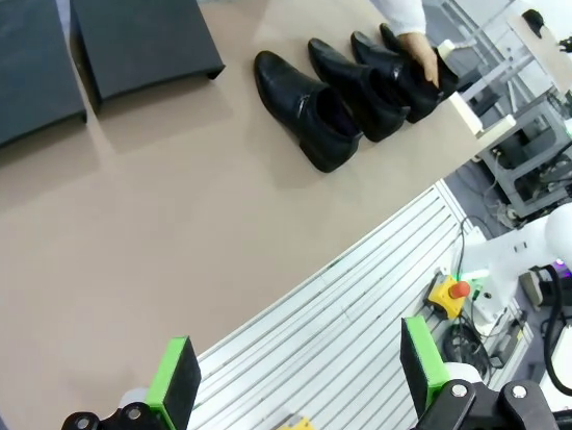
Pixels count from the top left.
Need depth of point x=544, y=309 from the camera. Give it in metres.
2.300 metres.
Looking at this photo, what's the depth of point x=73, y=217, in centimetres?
46.3 centimetres.
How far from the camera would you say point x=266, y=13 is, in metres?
0.784 metres.
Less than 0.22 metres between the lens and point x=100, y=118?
No.
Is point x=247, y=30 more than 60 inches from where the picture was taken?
No.
